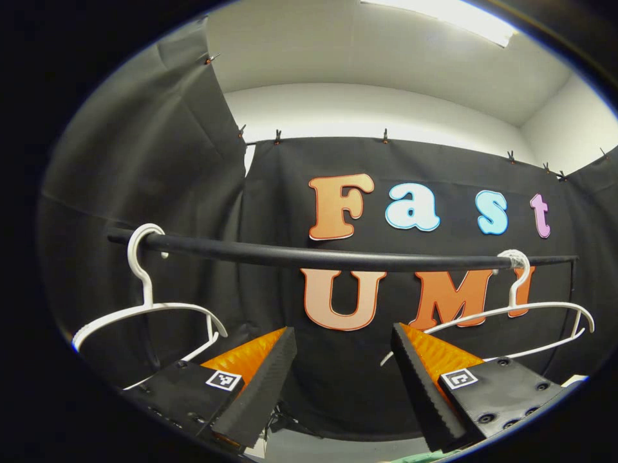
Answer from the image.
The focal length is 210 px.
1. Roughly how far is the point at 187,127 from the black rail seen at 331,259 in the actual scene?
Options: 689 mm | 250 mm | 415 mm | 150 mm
689 mm
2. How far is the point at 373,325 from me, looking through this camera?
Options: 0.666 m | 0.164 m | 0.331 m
0.666 m
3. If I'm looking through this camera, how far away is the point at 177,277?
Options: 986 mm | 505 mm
505 mm
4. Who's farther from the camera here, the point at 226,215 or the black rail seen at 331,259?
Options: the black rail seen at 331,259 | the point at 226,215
the point at 226,215
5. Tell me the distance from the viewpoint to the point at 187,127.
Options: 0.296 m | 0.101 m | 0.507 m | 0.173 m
0.507 m
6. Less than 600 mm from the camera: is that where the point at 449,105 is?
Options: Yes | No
No
